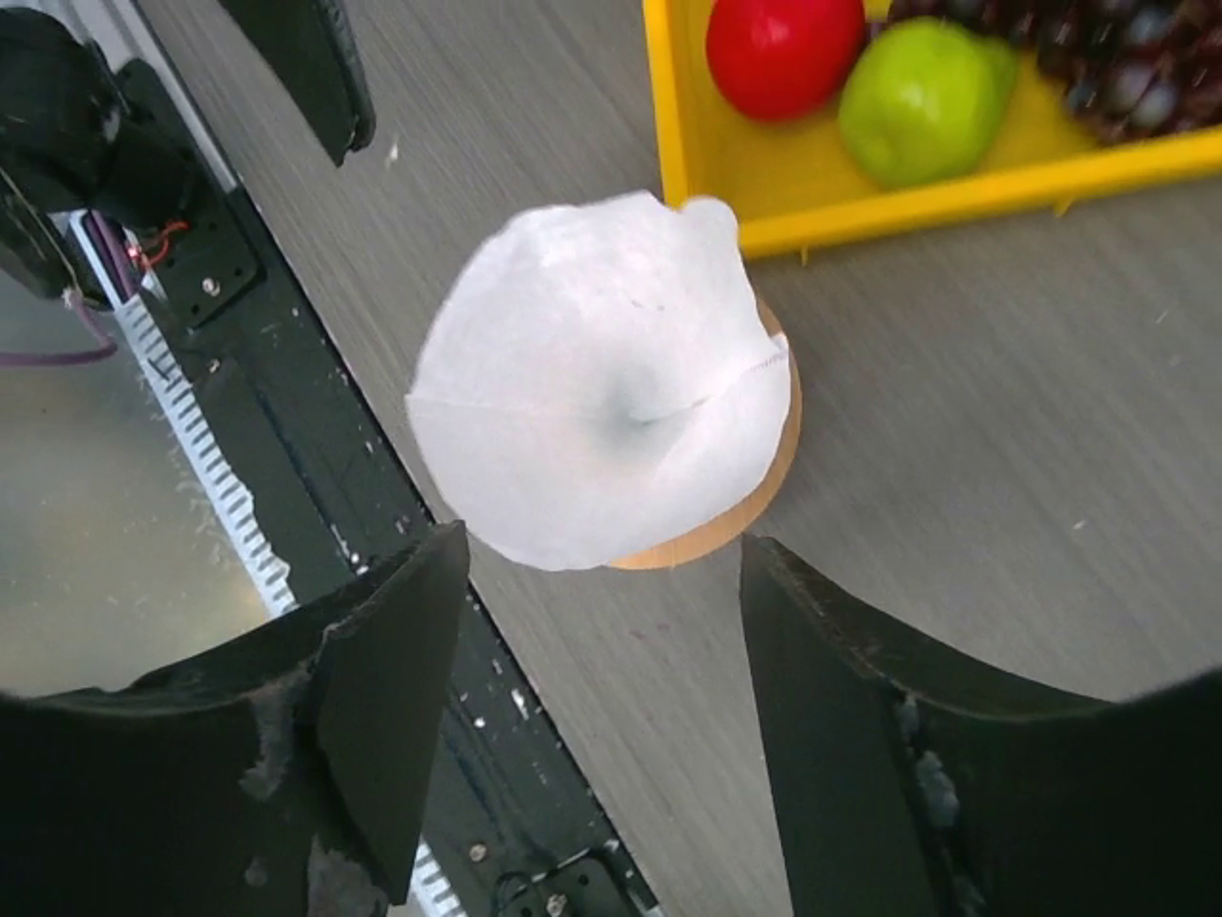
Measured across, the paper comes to ten centimetres.
